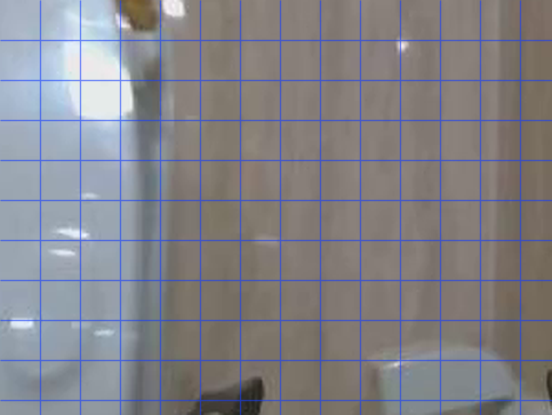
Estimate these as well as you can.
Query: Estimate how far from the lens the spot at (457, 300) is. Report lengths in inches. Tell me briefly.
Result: Roughly 21.7 inches from the viewpoint.
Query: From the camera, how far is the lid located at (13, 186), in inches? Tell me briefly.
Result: It's roughly 10.5 inches from the lens.
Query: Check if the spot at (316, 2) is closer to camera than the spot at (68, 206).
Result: nope
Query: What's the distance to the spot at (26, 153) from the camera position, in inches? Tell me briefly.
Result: I'd estimate 10.7 inches.
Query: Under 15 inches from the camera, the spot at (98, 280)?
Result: yep
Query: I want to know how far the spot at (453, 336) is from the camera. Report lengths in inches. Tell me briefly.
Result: Depth: 21.4 inches.
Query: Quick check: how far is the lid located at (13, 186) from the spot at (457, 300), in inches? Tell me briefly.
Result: Best guess: 16.0 inches.
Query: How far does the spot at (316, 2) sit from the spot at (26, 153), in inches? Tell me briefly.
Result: Somewhere around 15.4 inches.
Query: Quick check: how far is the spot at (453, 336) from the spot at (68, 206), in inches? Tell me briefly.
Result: approx 15.3 inches
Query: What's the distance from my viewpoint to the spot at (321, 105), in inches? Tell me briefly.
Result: Roughly 23.1 inches from the viewpoint.
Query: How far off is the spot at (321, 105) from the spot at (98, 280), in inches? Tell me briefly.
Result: Approximately 14.5 inches.
